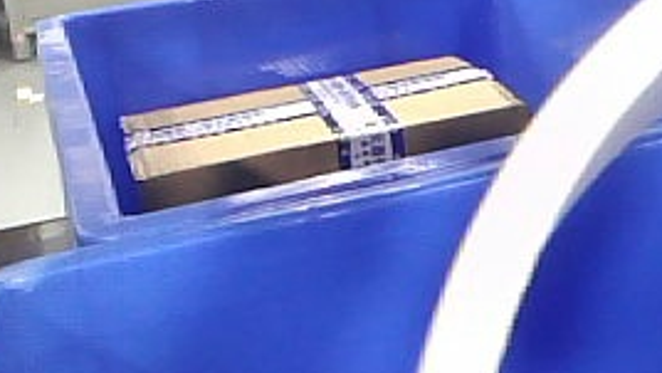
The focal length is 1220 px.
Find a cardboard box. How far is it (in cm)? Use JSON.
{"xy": [287, 132], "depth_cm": 74.8}
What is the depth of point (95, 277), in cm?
39.1
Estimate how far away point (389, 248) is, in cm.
43.0
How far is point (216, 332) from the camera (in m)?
0.416
